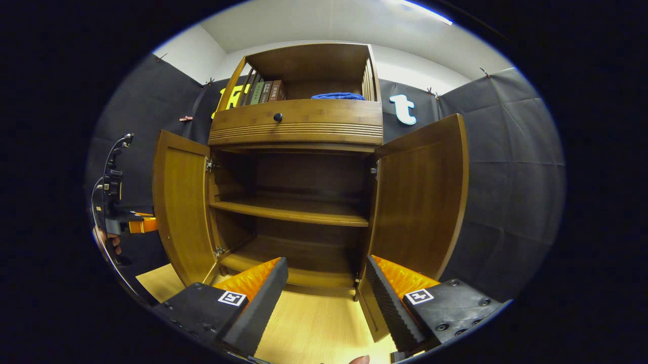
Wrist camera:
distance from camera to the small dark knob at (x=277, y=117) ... 384 mm
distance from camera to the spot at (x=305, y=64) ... 597 mm
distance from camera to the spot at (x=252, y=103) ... 623 mm
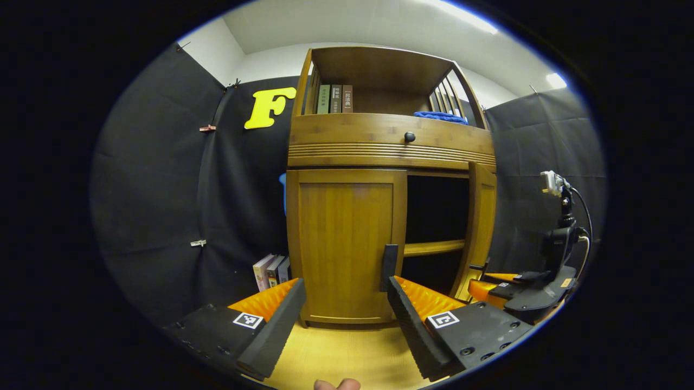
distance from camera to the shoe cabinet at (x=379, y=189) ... 384 mm
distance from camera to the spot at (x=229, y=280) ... 788 mm
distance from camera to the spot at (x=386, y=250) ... 353 mm
